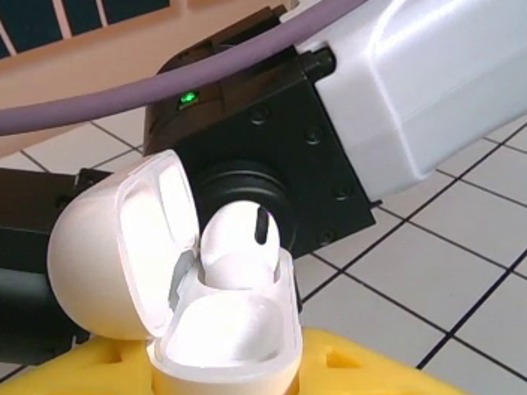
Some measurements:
Query: If a gripper meant to grasp the leftmost of the lid or the seated earbud at (240, 237) in the image slipped onto the other one, which did it end up grasping?
Result: the seated earbud
Query: Looking at this photo, which side of the seated earbud at (240, 237) holds the lid, right or left?
Result: left
